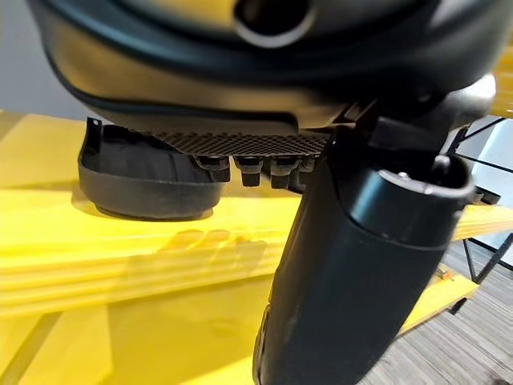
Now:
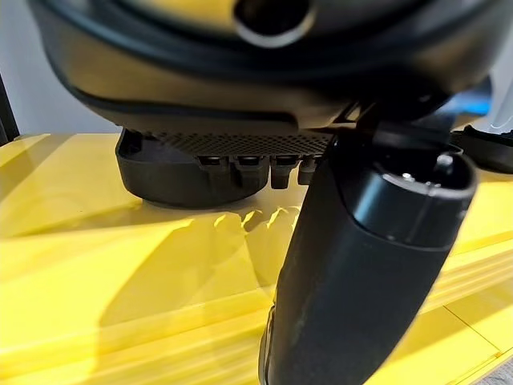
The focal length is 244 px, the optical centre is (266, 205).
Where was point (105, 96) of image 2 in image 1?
on the gripper
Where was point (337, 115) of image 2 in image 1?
on the gripper
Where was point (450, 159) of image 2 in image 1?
on the gripper
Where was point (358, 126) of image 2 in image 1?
on the gripper
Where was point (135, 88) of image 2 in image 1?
on the gripper
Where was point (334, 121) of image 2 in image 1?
on the gripper
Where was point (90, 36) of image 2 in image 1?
on the gripper
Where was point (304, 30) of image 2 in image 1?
on the gripper
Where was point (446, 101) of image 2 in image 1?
on the gripper
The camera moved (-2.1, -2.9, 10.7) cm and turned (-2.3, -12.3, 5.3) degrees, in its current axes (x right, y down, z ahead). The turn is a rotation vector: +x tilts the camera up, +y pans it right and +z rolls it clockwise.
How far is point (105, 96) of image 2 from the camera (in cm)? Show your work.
Match in image 1: it moves with the camera, so can't triangulate
Estimated depth ≈ 5.8 cm
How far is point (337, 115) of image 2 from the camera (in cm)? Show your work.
Match in image 1: it moves with the camera, so can't triangulate
Estimated depth ≈ 6.0 cm
